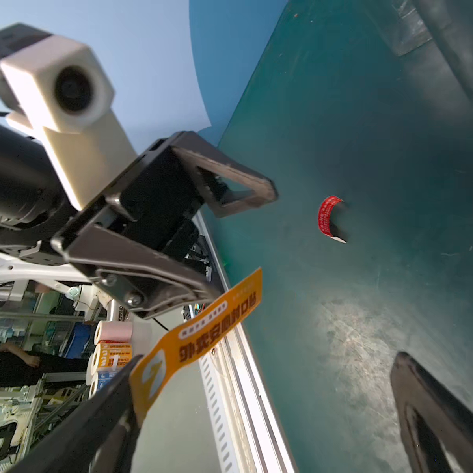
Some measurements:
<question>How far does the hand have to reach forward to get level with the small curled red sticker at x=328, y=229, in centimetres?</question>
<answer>roughly 23.0 cm</answer>
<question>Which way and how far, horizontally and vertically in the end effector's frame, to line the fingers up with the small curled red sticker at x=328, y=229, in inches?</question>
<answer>right: 3.0 in, down: 2.7 in</answer>
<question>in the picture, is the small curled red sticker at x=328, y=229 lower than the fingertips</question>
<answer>no</answer>
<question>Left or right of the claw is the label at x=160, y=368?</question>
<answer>left</answer>
